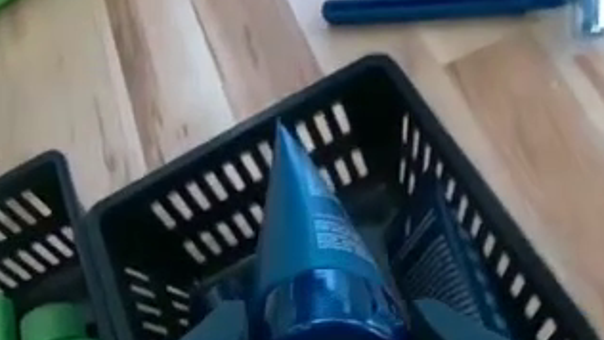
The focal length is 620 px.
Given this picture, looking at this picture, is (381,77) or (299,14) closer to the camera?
(381,77)

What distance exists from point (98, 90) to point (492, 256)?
8.36 inches

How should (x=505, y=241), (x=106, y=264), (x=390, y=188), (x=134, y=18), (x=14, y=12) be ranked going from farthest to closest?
(x=14, y=12) > (x=134, y=18) > (x=390, y=188) > (x=106, y=264) > (x=505, y=241)

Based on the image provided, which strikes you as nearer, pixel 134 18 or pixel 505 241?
pixel 505 241

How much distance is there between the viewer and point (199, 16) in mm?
312

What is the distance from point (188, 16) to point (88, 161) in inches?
3.52

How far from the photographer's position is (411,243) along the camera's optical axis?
195 millimetres

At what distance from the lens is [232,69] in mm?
289

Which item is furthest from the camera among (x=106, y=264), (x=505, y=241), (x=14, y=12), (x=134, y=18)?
(x=14, y=12)

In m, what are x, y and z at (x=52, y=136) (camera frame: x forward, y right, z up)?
(0.297, -0.121, 0.016)

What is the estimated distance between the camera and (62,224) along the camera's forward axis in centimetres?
23.3

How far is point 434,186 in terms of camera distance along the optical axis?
0.19m

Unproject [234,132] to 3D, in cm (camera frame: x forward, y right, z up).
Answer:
(20.2, -2.2, 1.2)

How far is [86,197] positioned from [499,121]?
0.18 meters

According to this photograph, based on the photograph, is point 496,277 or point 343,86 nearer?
point 496,277

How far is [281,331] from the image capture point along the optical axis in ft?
0.30

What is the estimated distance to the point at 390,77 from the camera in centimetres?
19.7

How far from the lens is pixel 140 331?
0.589 ft

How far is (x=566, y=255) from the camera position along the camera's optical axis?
208mm

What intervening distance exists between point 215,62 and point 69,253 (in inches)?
4.34

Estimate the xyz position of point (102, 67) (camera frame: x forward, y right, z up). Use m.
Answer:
(0.313, -0.101, 0.051)

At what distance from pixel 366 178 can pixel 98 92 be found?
15.2 cm

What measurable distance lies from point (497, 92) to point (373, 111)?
0.213 ft
